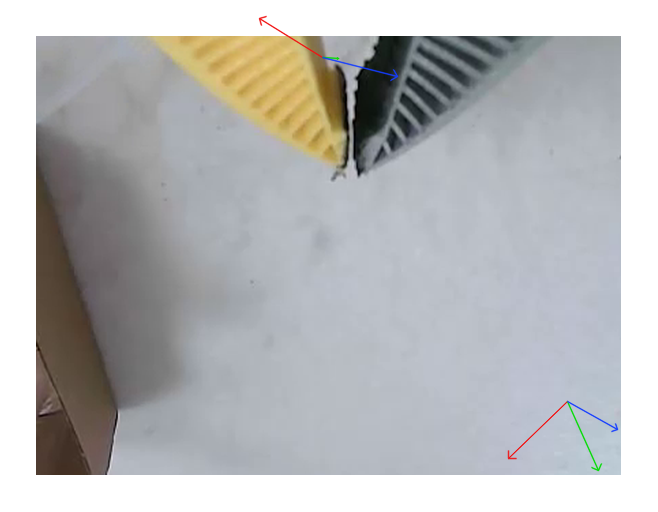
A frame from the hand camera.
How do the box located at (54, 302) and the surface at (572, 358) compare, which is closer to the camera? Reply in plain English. Of the two, the box located at (54, 302) and the surface at (572, 358), the one nearest the camera is the box located at (54, 302).
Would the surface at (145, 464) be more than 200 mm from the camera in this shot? Yes.
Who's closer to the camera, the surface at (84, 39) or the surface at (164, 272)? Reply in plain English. Depth-wise, of the surface at (84, 39) and the surface at (164, 272), the nearer is the surface at (84, 39).
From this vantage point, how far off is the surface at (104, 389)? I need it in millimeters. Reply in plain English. The camera is separated from the surface at (104, 389) by 339 mm.
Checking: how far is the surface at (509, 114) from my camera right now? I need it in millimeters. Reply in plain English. The distance between the lens and the surface at (509, 114) is 263 mm.
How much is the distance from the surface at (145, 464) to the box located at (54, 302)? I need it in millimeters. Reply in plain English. Measured point to point, the surface at (145, 464) and the box located at (54, 302) are 180 mm apart.
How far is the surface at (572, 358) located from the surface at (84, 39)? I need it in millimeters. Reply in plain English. As the crow flies, the surface at (572, 358) to the surface at (84, 39) is 311 mm.
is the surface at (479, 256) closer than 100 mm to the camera No.
